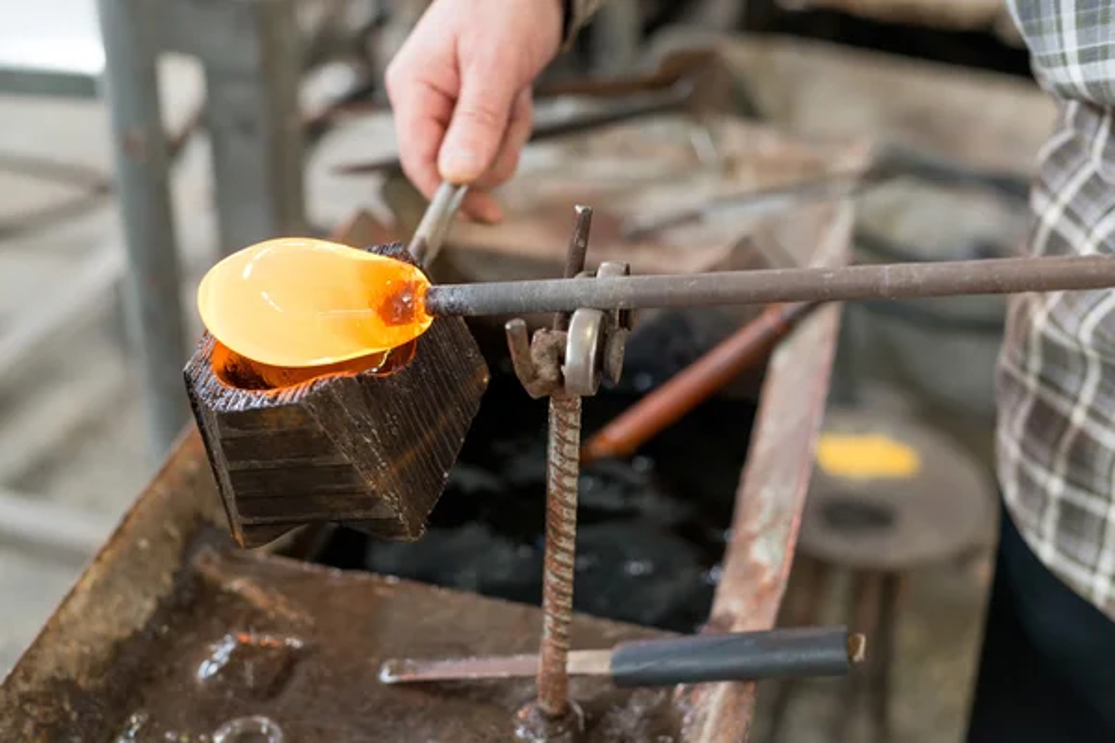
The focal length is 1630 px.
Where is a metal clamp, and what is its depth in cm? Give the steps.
Location: (573, 348)
Opposite edges: (523, 383), (629, 311)
Size in the image = sqrt((629 - 523)^2 + (383 - 311)^2) = 128 px
Real size ≈ 6.8 cm
Depth = focal length * real size / size in the image = 1630 * 6.8 / 128 = 86.6 cm
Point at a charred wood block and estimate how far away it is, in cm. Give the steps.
Location: (339, 431)
Opposite edges: (209, 457), (476, 409)
Size in the image = sqrt((476 - 209)^2 + (457 - 409)^2) = 271 px
Real size ≈ 14.7 cm
Depth = focal length * real size / size in the image = 1630 * 14.7 / 271 = 88.4 cm
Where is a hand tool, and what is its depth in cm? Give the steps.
Location: (666, 660)
Opposite edges: (380, 675), (863, 652)
Size in the image = sqrt((863 - 380)^2 + (675 - 652)^2) = 484 px
Real size ≈ 29.8 cm
Depth = focal length * real size / size in the image = 1630 * 29.8 / 484 = 100.4 cm
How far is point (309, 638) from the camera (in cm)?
110.9
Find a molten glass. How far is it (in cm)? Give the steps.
Location: (313, 303)
Opposite edges: (197, 301), (422, 303)
Size in the image = sqrt((422 - 197)^2 + (303 - 301)^2) = 225 px
Real size ≈ 12.0 cm
Depth = focal length * real size / size in the image = 1630 * 12.0 / 225 = 86.9 cm
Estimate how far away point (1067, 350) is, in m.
1.111
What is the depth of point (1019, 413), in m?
1.186
